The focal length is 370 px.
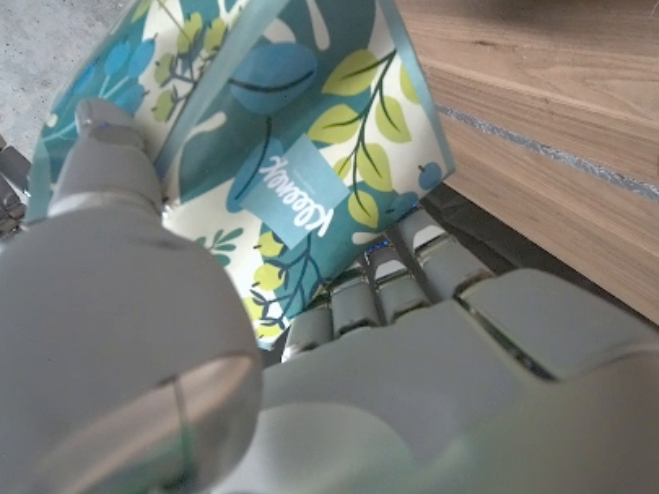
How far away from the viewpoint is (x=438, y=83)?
0.475m

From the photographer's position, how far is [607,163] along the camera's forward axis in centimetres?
31.2

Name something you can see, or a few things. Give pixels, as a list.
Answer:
- box (274, 134)

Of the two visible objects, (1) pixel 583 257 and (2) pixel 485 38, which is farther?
(1) pixel 583 257

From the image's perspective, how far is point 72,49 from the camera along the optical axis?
2.418ft

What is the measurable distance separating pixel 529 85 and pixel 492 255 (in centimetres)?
36.7

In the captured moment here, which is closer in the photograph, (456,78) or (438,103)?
(456,78)

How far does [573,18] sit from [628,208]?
0.613 feet

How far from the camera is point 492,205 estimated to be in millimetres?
642

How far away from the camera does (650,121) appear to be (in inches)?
9.67

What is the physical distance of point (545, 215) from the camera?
0.488 m

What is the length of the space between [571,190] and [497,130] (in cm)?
10.8

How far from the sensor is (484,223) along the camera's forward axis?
26.78 inches

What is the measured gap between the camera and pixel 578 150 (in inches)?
13.15

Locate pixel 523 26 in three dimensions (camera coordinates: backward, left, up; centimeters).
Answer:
(-28.3, -15.6, 16.3)

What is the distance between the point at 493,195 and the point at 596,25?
1.280 ft

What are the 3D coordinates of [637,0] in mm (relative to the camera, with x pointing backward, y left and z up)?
(-197, -175, 129)

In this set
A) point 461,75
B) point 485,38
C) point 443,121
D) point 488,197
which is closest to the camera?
point 485,38
